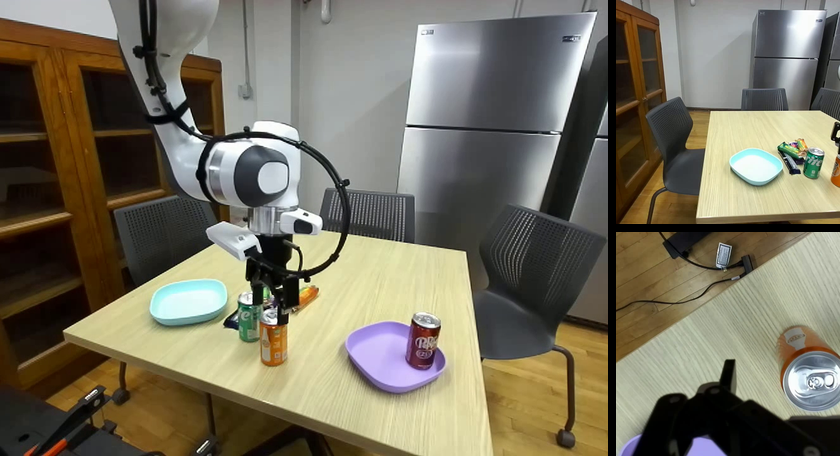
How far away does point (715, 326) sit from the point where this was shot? Approximately 28.9 cm.
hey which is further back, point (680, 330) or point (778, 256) Point (680, 330).
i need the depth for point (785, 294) Approximately 26.5 cm.
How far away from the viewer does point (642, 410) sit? Approximately 33.7 cm.
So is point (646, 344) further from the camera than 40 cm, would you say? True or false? False.
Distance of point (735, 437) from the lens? Approximately 9.4 cm.
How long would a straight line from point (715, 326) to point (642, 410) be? Approximately 16.2 cm.
